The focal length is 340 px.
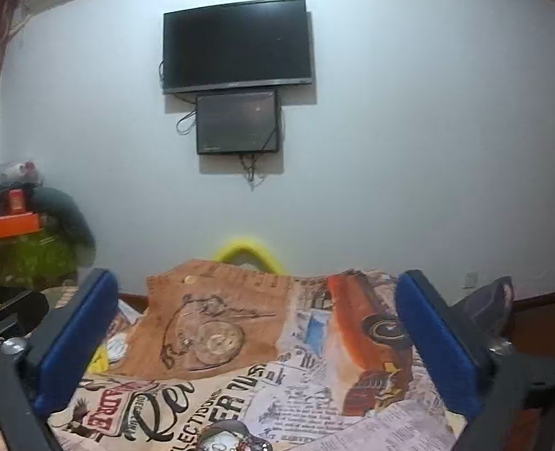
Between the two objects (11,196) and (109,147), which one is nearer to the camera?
(11,196)

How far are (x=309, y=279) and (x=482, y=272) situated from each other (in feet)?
3.884

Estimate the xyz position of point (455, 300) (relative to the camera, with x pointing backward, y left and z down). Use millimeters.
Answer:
(-1701, -995, 444)

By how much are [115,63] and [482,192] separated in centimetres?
209.4

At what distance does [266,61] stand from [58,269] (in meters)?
1.566

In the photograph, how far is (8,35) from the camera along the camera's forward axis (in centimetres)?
154.9

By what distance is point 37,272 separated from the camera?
144.2 centimetres

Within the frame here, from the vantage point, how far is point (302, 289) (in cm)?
104.7

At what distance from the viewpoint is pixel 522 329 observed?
1496 millimetres

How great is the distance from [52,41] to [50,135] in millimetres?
617

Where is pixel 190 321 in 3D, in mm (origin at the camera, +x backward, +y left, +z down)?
(-822, 213, 248)

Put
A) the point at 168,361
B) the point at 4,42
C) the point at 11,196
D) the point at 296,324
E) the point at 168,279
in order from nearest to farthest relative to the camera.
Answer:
1. the point at 168,361
2. the point at 296,324
3. the point at 168,279
4. the point at 11,196
5. the point at 4,42

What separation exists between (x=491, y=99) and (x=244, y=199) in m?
1.398

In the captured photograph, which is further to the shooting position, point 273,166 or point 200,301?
point 273,166

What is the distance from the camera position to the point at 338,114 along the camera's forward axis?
5.054ft

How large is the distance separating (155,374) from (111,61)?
1640 mm

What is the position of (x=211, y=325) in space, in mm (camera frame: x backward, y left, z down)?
(-829, 162, 255)

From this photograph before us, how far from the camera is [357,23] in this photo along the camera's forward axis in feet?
4.692

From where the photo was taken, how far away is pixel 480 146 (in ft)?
4.930

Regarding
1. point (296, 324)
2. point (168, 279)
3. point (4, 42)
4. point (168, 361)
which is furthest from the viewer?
point (4, 42)

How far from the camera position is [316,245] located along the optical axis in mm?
1687

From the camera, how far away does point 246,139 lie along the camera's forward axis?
5.014 feet

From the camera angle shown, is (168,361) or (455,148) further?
(455,148)
